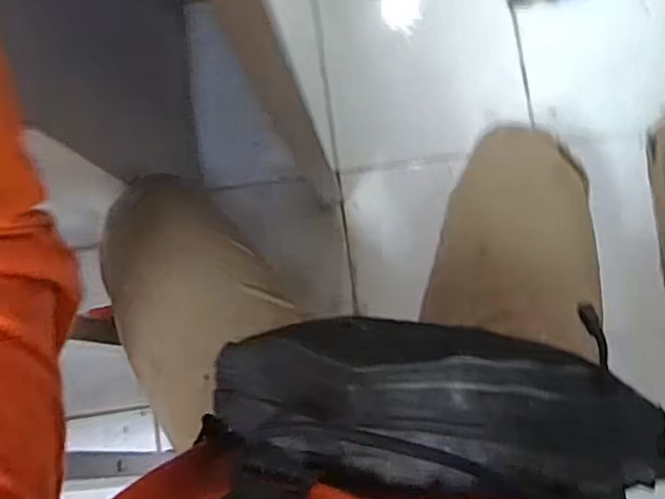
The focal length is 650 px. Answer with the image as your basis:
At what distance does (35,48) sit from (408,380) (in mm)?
435

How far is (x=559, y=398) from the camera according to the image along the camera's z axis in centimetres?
32.8

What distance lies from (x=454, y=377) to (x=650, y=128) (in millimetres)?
752

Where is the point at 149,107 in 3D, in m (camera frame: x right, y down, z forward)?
(-0.177, -0.139, 0.675)

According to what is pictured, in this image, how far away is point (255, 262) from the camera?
2.215 ft

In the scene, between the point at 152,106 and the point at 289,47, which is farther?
the point at 289,47

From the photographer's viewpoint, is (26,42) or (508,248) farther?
(508,248)

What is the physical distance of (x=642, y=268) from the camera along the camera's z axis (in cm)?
89.2

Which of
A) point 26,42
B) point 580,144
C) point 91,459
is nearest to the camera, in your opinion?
point 26,42

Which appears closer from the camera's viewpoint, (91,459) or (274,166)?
(91,459)

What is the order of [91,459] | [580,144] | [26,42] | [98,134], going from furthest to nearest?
1. [580,144]
2. [91,459]
3. [98,134]
4. [26,42]

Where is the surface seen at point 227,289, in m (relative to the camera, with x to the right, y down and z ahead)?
(-0.098, 0.038, 0.633)

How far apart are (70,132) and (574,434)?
0.507 metres

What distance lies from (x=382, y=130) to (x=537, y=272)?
0.424 m

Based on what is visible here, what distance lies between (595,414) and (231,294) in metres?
0.387

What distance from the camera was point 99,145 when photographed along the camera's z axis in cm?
63.5

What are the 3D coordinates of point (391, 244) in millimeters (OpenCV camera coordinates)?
(87, -7, 946)

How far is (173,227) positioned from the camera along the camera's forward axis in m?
0.657

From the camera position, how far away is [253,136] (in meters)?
0.951

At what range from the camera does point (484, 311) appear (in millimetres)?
653

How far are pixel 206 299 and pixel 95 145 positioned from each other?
0.564 ft

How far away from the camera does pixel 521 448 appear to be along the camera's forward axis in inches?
12.51

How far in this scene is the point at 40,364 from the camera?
0.296 m
